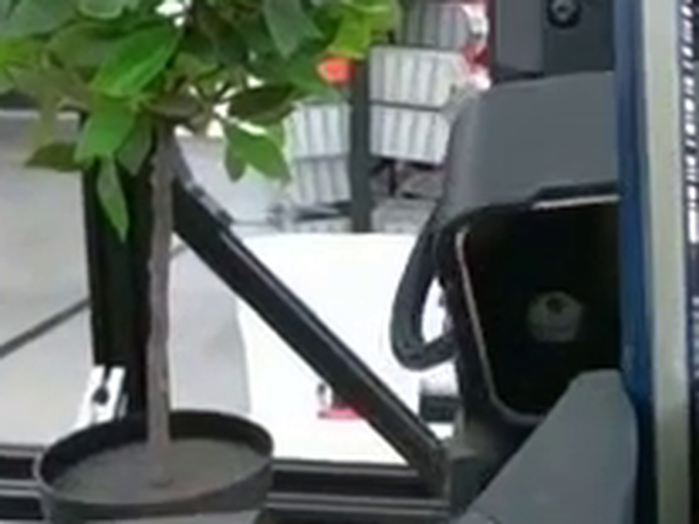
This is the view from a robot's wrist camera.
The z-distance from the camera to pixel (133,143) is 50.8 cm.
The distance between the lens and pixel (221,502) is 56.3 cm.
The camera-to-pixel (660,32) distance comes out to 9.7 cm.
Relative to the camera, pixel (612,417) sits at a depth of 9.0 cm.
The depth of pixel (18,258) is 430.9 cm.
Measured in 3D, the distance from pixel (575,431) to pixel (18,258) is 439.0 cm.
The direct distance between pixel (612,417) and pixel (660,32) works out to 3.5 cm.
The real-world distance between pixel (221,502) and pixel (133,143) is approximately 18.2 cm.
